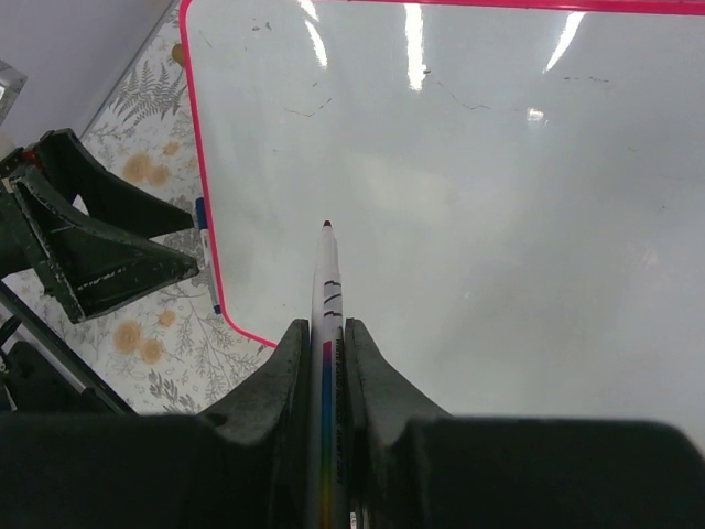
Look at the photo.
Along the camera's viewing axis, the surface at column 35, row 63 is 63.9 centimeters out.
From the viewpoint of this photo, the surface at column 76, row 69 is 68.9 centimeters away.
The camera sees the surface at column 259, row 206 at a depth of 37.4 centimeters.
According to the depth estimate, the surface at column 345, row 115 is 30.3 centimeters from the camera.
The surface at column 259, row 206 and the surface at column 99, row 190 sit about 12.7 centimeters from each other.
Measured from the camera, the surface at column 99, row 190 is 36.6 centimeters away.
